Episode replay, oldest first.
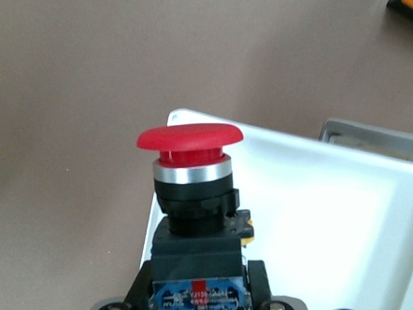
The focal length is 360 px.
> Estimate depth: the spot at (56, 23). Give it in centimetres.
38.6
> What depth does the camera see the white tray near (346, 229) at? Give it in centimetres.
25.5
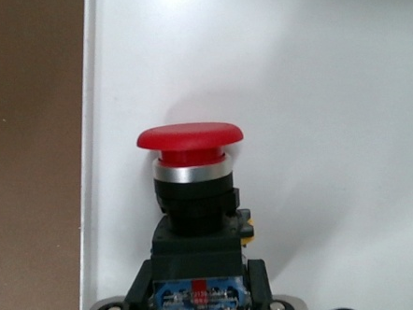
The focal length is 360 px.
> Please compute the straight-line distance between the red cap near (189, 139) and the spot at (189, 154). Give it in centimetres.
0.6
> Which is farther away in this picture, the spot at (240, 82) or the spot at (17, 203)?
spot at (17, 203)
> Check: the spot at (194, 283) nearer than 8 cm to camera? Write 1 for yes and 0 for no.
0
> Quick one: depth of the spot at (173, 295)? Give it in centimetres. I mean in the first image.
13.2
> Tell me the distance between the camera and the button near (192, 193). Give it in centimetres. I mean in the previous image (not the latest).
12.6
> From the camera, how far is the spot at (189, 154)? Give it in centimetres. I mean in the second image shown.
12.7
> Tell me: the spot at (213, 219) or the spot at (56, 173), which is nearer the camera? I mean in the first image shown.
spot at (213, 219)
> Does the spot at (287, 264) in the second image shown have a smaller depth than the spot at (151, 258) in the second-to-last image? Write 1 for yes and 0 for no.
0
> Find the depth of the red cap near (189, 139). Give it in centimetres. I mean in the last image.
12.4
